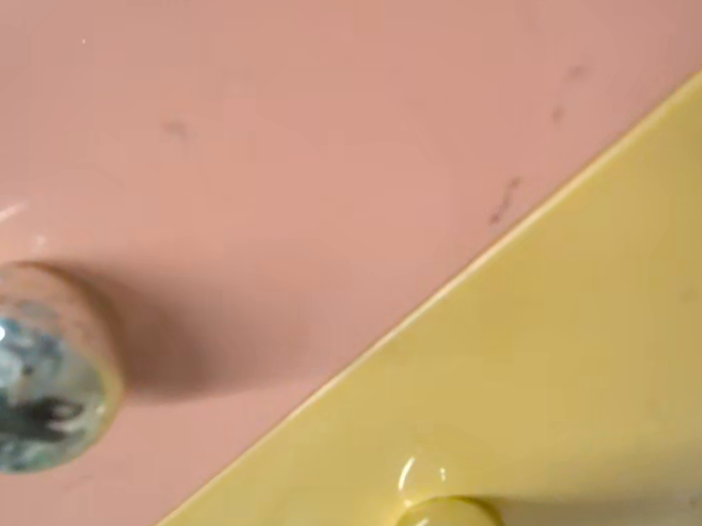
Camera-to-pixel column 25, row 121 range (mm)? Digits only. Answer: 67
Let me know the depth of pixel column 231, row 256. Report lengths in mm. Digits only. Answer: 73
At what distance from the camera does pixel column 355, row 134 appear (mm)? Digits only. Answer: 65
